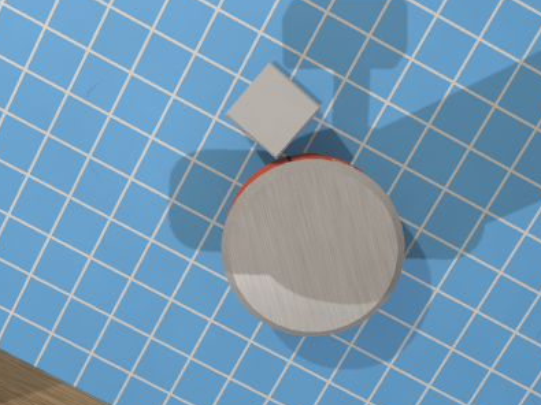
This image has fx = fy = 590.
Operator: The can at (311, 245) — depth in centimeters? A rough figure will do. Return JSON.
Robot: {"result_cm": 27}
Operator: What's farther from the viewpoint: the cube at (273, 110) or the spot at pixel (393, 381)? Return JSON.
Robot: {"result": "spot at pixel (393, 381)"}
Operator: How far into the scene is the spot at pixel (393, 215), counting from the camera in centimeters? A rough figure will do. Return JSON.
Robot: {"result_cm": 27}
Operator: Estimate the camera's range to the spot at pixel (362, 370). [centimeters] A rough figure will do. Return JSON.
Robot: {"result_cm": 32}
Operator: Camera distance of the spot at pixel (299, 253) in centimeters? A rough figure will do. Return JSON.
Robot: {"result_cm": 27}
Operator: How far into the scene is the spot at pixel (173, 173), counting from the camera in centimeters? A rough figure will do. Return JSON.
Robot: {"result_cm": 30}
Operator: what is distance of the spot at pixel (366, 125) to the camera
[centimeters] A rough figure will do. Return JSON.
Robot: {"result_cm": 30}
